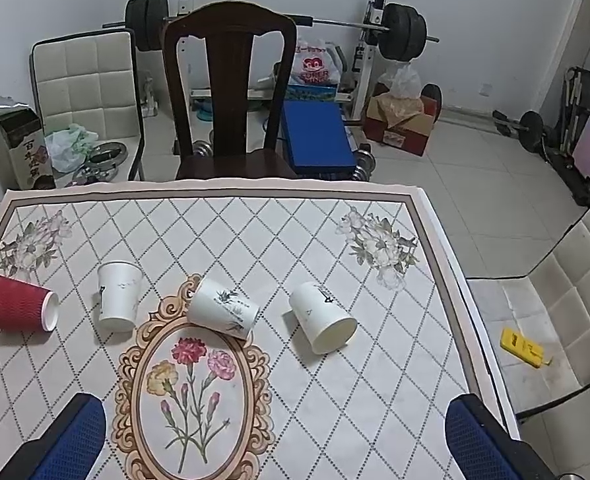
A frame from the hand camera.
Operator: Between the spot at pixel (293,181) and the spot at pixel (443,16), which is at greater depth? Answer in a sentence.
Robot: That's the spot at pixel (443,16).
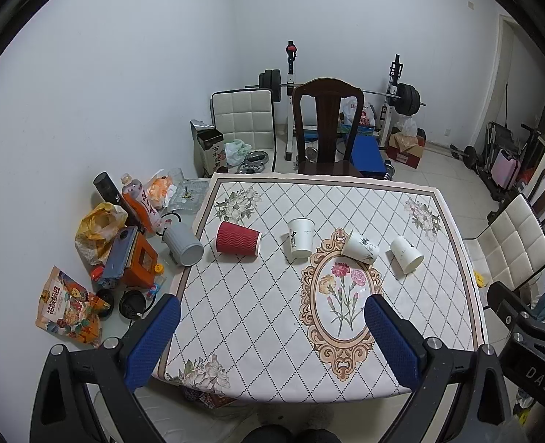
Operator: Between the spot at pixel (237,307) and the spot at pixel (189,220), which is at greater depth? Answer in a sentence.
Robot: That's the spot at pixel (189,220).
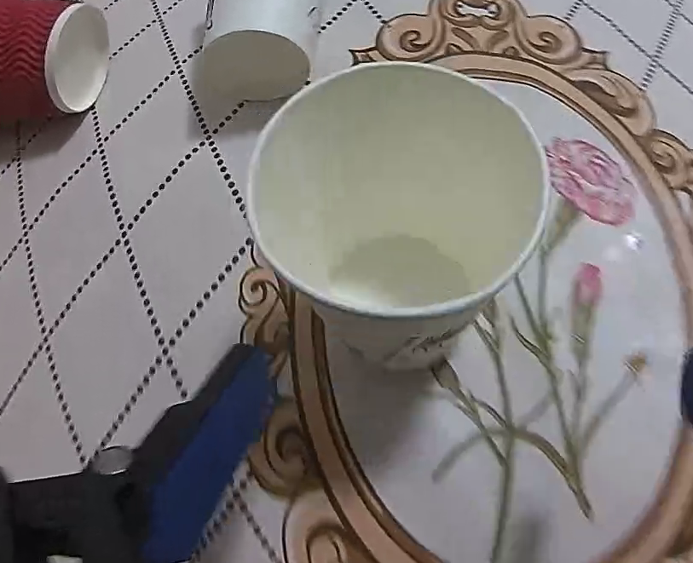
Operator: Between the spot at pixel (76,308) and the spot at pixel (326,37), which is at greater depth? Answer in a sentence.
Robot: That's the spot at pixel (326,37).
